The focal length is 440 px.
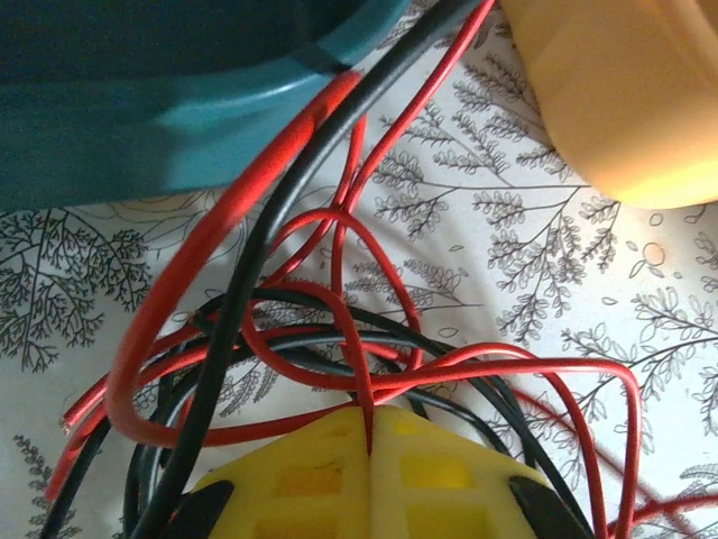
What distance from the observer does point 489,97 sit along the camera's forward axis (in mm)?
157

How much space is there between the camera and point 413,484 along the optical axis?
72 millimetres

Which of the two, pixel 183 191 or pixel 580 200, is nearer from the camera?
pixel 183 191

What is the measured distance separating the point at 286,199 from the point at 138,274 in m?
0.079

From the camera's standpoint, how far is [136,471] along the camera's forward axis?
0.109 meters

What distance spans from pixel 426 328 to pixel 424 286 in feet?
0.043

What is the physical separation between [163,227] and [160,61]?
52 millimetres

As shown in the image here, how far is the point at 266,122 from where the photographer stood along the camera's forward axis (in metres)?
0.084

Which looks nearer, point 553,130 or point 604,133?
point 604,133

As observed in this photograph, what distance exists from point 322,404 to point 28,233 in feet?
0.305

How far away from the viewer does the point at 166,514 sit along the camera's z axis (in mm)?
61

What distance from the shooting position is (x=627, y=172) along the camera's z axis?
0.132 meters

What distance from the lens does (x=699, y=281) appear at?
160mm

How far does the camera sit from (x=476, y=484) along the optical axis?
0.207 feet

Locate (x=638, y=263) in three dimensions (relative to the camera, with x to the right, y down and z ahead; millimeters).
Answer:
(99, -2, 156)

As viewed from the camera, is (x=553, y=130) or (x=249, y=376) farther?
(x=553, y=130)

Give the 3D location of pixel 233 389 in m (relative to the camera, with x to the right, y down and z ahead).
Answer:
(-0.035, 0.033, 0.120)

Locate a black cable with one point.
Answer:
(282, 202)

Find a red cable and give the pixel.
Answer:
(338, 240)
